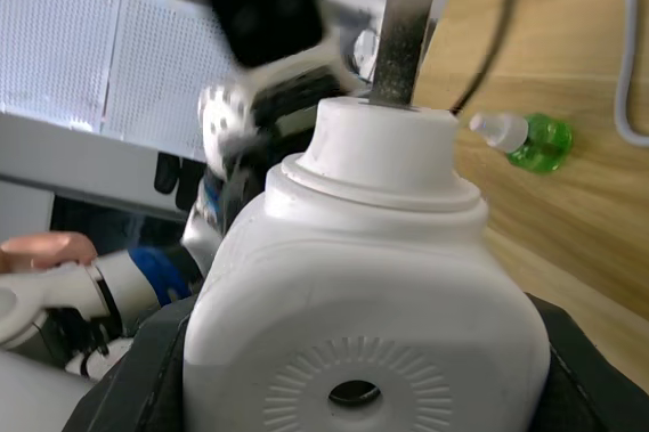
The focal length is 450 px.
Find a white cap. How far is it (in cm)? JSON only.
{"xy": [504, 130], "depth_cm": 33.7}
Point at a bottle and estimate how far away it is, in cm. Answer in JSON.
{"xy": [535, 141], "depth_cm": 35.0}
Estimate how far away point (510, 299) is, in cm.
6.4
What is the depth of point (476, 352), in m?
0.065
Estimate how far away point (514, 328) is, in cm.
6.4
